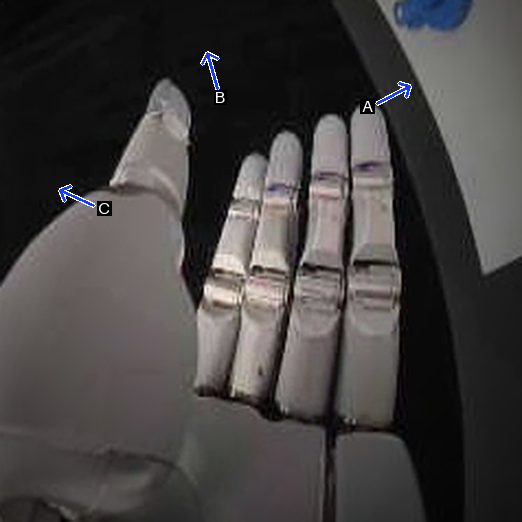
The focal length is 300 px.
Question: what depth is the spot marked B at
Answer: 0.770 meters

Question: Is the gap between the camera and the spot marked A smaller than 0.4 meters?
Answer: Yes

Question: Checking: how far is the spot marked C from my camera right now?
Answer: 0.737 meters

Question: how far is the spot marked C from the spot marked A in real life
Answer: 0.883 meters

